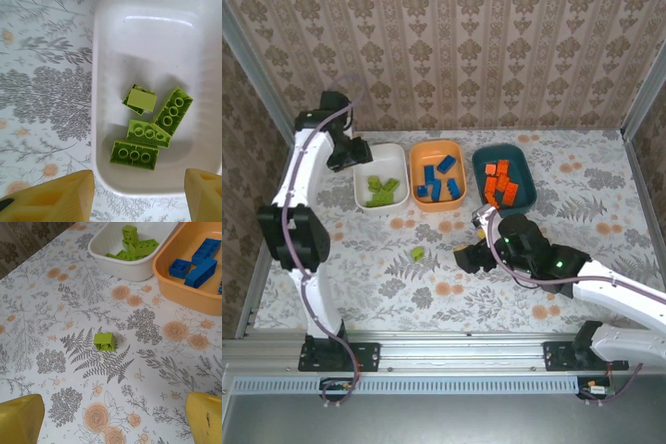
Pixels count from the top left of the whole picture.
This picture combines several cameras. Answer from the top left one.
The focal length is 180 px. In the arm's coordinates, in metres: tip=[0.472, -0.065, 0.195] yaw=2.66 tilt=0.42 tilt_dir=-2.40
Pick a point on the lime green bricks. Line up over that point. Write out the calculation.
Lime green bricks: at (149, 132)
Going straight down, the gripper lands at: (121, 127)
Offset right in the image ≈ 0.041 m
Offset up in the image ≈ -0.007 m
Image right, in the arm's axes = (cos(yaw), sin(yaw)) = (cos(2.66), sin(2.66)) = (-0.886, 0.463)
Image up, in the arm's axes = (-sin(yaw), cos(yaw)) = (-0.463, -0.886)
Move = offset right × image right + offset up × image up = 0.041 × (-0.886, 0.463) + (-0.007) × (-0.463, -0.886) = (-0.033, 0.025) m
New position = tip + move = (0.472, -0.065) + (-0.033, 0.025) = (0.439, -0.040) m
Distance to move = √((-0.033)² + 0.025²) = 0.041 m
Already lined up (within 0.02 m)? 0.041 ≥ 0.02, so no
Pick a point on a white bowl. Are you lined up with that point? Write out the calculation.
White bowl: at (162, 46)
Going straight down, the gripper lands at: (121, 127)
Offset right in the image ≈ 0.063 m
Offset up in the image ≈ 0.117 m
Image right, in the arm's axes = (cos(yaw), sin(yaw)) = (cos(2.66), sin(2.66)) = (-0.886, 0.463)
Image up, in the arm's axes = (-sin(yaw), cos(yaw)) = (-0.463, -0.886)
Move = offset right × image right + offset up × image up = 0.063 × (-0.886, 0.463) + 0.117 × (-0.463, -0.886) = (-0.110, -0.074) m
New position = tip + move = (0.472, -0.065) + (-0.110, -0.074) = (0.362, -0.139) m
Distance to move = √((-0.110)² + (-0.074)²) = 0.133 m
Lined up (within 0.02 m)? 0.133 ≥ 0.02, so no
